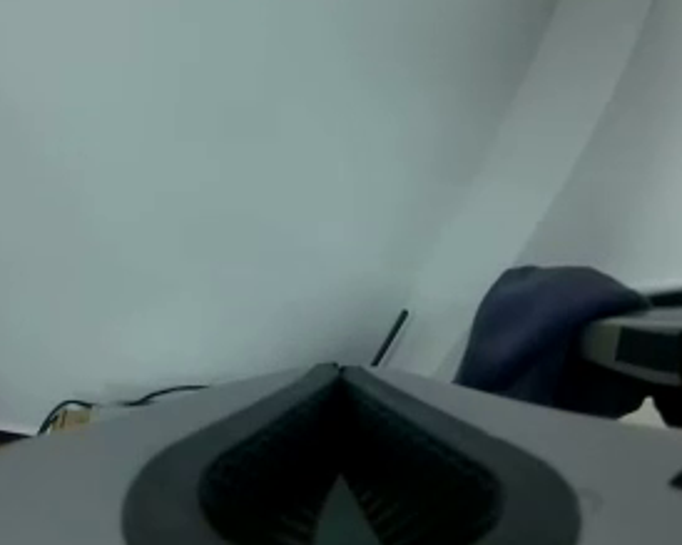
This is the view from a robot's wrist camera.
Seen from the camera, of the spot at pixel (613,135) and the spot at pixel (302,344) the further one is the spot at pixel (302,344).
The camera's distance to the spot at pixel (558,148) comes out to 13 in.
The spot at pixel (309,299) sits 21 in from the camera.
